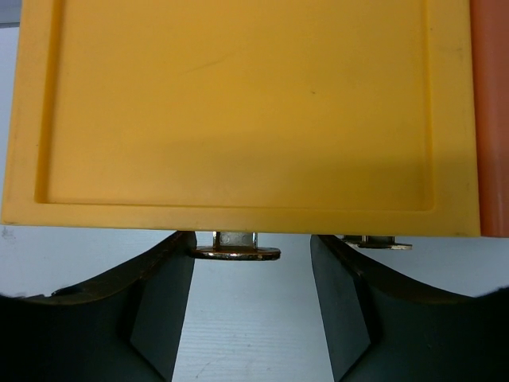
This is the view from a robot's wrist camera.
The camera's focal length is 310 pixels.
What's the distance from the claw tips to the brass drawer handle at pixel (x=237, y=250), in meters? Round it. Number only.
0.02
